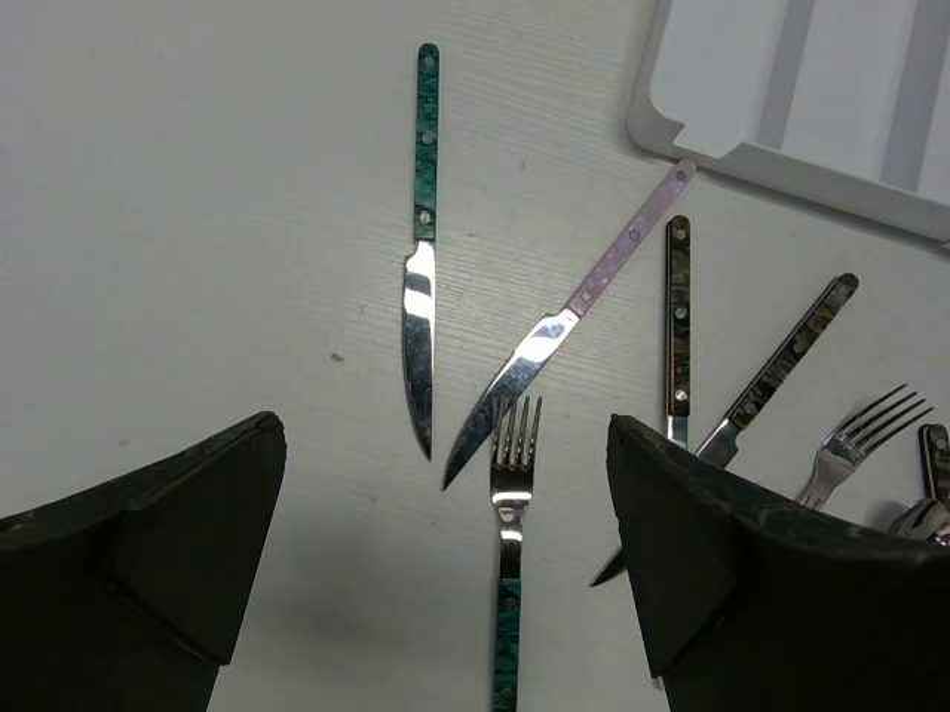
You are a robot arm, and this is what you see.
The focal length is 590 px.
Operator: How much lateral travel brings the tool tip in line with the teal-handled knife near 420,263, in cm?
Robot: Left: 2.0 centimetres.
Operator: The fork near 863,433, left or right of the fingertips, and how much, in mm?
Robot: Right: 238 millimetres.
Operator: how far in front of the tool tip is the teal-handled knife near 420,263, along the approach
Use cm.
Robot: About 16.6 centimetres.
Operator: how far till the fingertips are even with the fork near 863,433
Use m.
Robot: About 0.101 metres.
